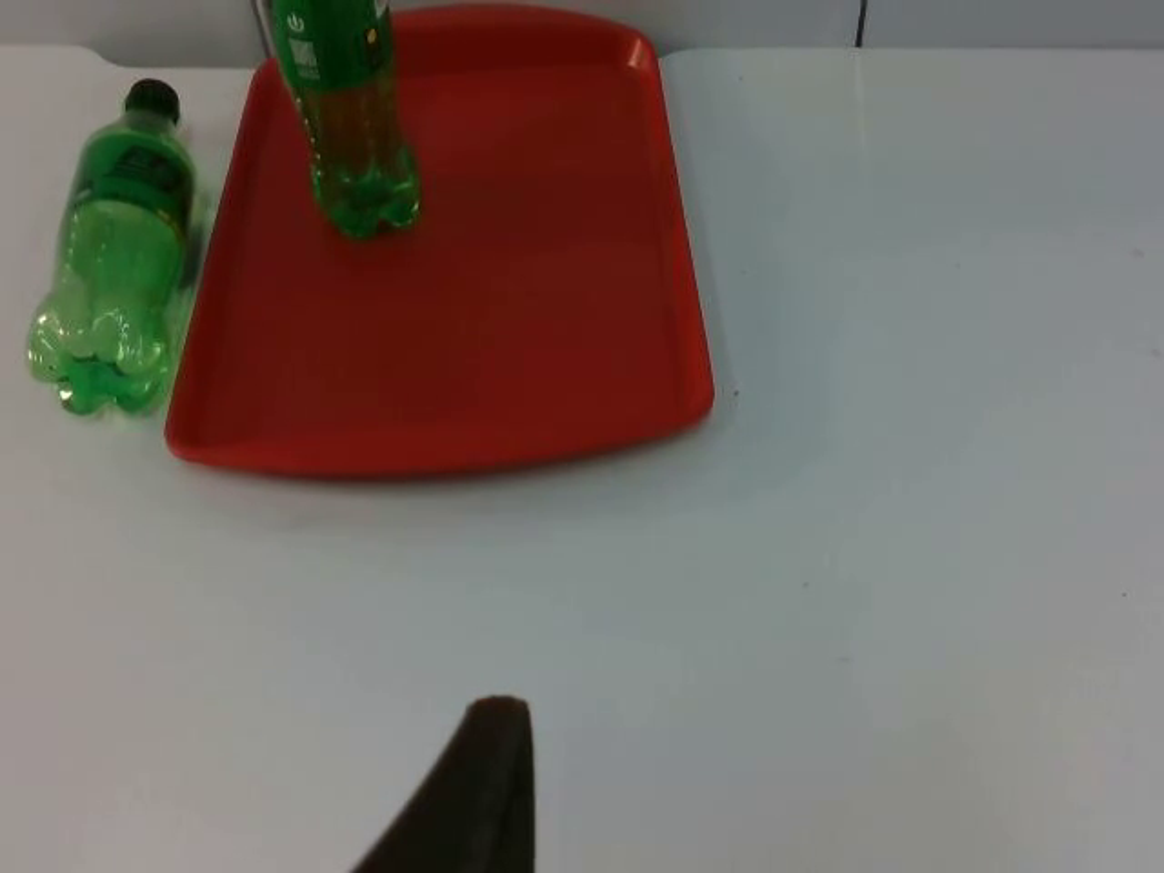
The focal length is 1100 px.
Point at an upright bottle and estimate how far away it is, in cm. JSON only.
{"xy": [355, 111], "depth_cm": 55.3}
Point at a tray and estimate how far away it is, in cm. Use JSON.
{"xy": [508, 308], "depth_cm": 57.1}
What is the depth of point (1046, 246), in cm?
58.4
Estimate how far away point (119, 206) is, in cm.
55.5
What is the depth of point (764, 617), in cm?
44.6
